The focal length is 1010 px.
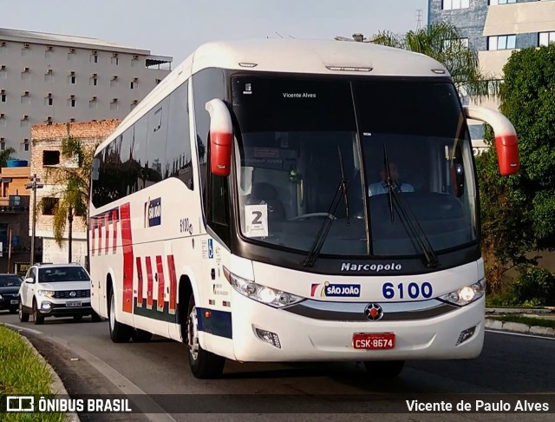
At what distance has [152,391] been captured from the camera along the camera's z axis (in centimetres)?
1110

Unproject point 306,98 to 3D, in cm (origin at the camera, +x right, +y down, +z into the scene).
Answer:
(30, -116, 1037)

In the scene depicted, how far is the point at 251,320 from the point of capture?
9.58m

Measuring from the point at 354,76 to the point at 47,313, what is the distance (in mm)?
18502

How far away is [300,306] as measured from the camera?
9484 millimetres

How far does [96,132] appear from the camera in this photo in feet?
261

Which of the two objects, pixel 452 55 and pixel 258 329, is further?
pixel 452 55

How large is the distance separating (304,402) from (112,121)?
6964 centimetres

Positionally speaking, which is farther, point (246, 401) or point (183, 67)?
point (183, 67)

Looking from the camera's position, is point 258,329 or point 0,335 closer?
point 258,329

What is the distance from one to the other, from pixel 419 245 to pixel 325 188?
1062 mm

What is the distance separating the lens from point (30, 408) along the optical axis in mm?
8969

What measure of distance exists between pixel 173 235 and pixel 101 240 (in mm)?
7273

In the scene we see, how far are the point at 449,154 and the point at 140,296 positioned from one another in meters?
6.60

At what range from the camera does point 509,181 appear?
34.7 m

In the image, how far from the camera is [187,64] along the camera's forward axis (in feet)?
40.2

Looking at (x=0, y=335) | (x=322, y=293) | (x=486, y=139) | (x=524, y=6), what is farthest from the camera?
(x=524, y=6)

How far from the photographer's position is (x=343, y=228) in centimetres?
971

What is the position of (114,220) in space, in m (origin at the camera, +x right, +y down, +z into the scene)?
(-2.95, 0.16, 18.22)

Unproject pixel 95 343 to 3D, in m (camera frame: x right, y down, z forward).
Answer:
(-3.32, 2.42, 18.42)

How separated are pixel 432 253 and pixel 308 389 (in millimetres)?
2256

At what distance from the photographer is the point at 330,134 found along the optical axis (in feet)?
33.3

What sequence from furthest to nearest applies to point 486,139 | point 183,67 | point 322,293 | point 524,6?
point 524,6 → point 486,139 → point 183,67 → point 322,293
